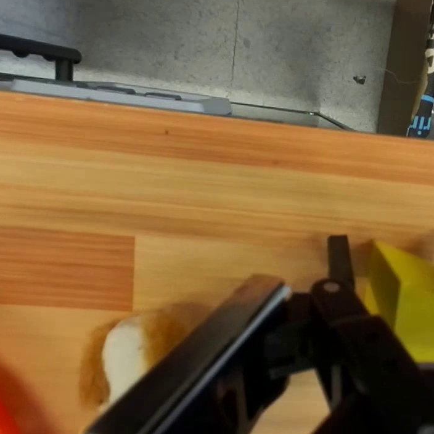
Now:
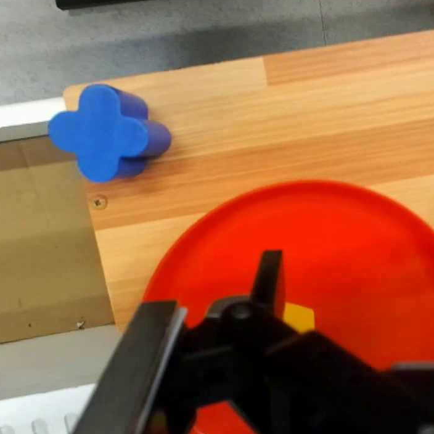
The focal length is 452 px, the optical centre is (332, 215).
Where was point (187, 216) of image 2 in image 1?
out of view
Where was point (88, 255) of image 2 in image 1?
out of view
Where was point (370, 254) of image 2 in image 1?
out of view
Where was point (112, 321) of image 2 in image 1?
out of view
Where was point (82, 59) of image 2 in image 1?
out of view
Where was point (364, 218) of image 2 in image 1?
out of view
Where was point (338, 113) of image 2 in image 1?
out of view
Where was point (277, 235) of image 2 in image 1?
out of view
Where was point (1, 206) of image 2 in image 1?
out of view
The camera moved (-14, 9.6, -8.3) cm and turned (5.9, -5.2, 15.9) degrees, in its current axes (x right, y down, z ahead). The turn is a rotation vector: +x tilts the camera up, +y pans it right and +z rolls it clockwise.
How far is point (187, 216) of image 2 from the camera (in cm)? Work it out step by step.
Match in image 1: out of view, so can't triangulate
Depth ≈ 24.7 cm
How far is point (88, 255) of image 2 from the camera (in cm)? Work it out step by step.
Match in image 1: out of view, so can't triangulate
Depth ≈ 34.3 cm
